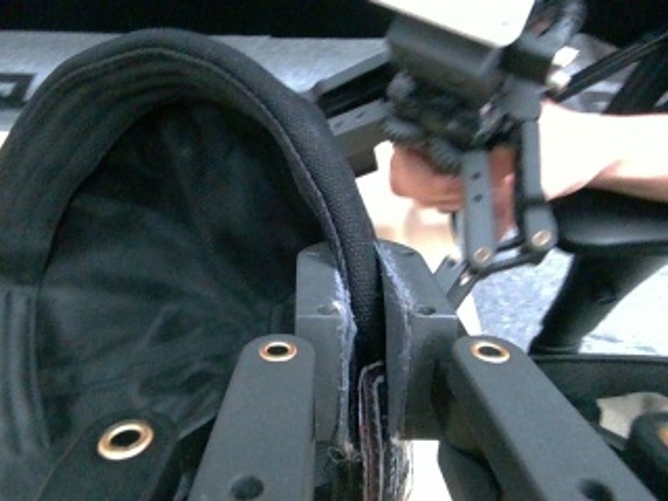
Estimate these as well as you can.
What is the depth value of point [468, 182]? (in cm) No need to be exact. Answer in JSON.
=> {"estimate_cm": 19}
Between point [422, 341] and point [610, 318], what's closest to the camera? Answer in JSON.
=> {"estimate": "point [422, 341]"}
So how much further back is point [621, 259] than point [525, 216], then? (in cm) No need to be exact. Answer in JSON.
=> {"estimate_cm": 23}
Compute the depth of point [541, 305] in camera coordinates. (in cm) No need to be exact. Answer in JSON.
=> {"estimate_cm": 109}
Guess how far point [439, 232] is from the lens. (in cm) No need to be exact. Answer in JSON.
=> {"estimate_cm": 33}
